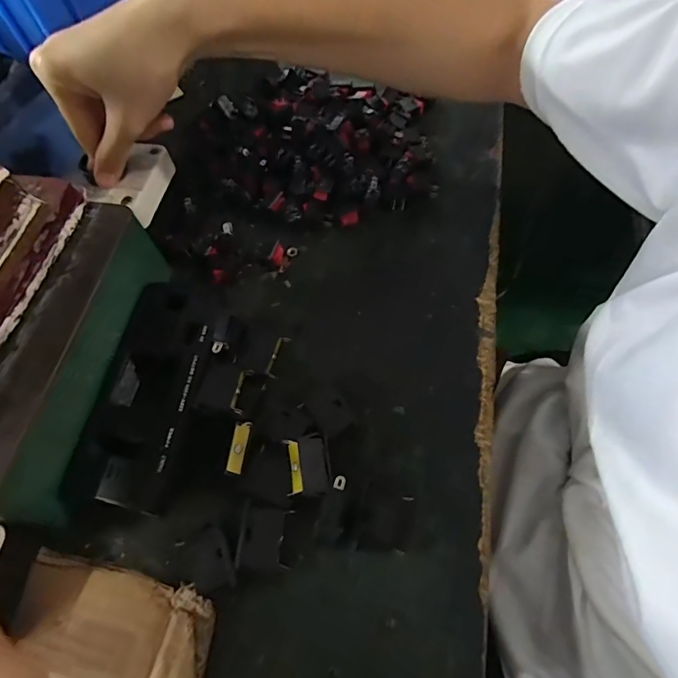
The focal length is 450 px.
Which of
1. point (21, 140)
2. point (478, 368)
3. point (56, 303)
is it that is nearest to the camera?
point (56, 303)

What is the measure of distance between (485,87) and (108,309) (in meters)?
0.290

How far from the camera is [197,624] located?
9.21 inches

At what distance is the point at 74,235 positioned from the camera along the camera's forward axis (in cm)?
28.2

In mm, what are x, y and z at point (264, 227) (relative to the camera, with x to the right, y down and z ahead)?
(-59, -88, 354)

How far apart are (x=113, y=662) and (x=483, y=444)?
232mm

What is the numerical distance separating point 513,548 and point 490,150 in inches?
12.48

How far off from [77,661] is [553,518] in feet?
1.008

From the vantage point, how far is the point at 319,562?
0.804 ft

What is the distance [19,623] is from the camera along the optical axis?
0.240m

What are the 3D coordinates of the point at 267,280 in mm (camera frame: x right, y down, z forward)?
(-54, -44, 338)

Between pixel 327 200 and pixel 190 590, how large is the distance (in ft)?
0.901

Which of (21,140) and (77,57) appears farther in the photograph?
(21,140)

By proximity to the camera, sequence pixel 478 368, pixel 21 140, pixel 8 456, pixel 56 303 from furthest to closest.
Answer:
pixel 21 140 → pixel 478 368 → pixel 56 303 → pixel 8 456

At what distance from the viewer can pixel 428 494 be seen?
0.840 feet

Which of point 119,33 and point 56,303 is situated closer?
point 119,33

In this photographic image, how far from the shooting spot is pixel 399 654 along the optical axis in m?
0.222

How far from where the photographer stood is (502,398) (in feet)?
1.319

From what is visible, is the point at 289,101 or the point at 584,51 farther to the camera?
the point at 289,101

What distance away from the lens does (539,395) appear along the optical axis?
1.288 ft

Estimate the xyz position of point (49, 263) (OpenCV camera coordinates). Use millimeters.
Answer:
(-175, -46, 270)

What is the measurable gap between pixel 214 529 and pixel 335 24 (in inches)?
11.75

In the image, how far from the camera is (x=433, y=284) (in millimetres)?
323
